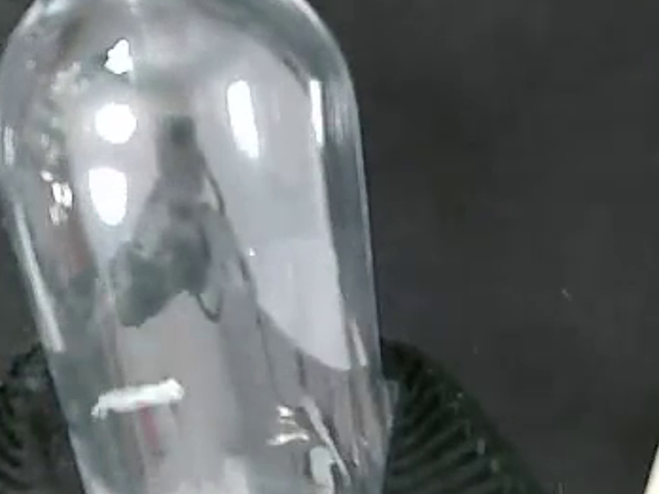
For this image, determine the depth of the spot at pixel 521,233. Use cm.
I'd say 15.7 centimeters.

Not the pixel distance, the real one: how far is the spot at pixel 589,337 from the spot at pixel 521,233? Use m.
Around 0.026 meters, point to point.

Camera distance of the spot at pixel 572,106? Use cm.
Looks like 14.6 centimeters.

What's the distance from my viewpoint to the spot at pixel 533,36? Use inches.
I'd say 5.5 inches.

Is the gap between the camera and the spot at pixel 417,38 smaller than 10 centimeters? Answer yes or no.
no

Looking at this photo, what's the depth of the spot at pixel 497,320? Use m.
Maybe 0.165 meters.

